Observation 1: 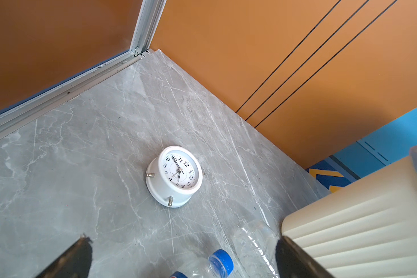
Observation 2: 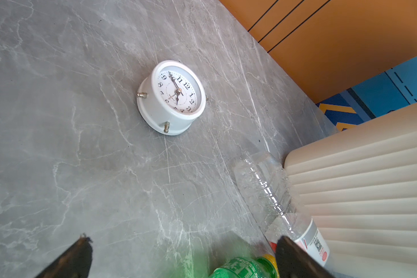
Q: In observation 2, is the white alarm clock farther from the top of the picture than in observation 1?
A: no
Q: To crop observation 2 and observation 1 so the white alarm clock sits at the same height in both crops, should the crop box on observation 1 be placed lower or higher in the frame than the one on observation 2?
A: lower
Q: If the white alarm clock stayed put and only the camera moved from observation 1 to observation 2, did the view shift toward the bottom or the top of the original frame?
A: the bottom
